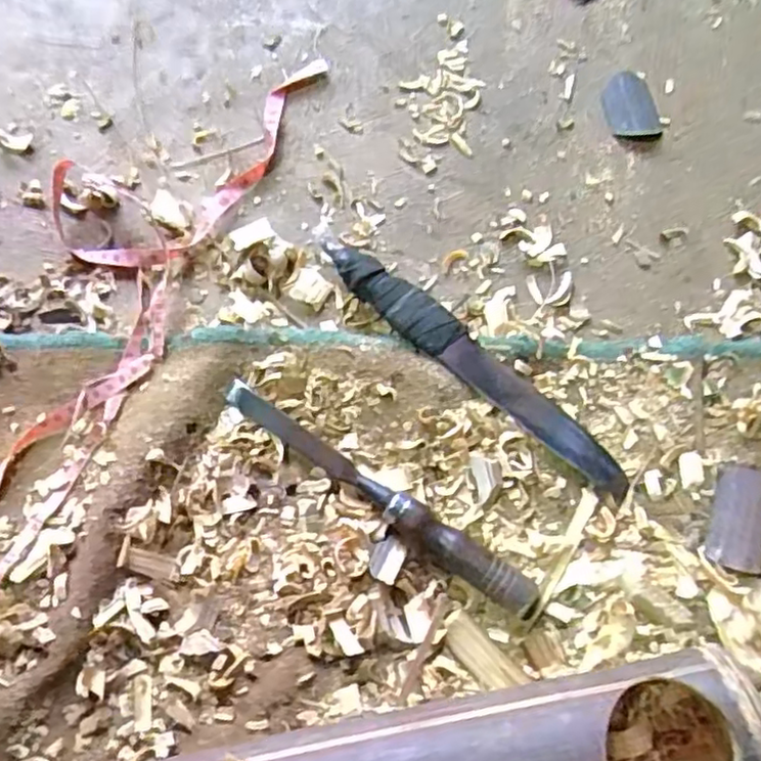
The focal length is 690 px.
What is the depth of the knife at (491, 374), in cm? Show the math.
Edges: (323, 244), (627, 485)
Actual span across the view ≈ 27.5 cm
Span in the image = √((627 - 323)² + (485 - 244)²) = 388 px
Distance = focal length × actual span / span in the image = 690 × 27.5 / 388 = 48.9 cm
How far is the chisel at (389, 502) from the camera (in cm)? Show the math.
Edges: (226, 393), (534, 608)
Actual span across the view ≈ 25.0 cm
Span in the image = √((534 - 226)² + (608 - 393)²) = 376 px
Distance = focal length × actual span / span in the image = 690 × 25.0 / 376 = 45.9 cm
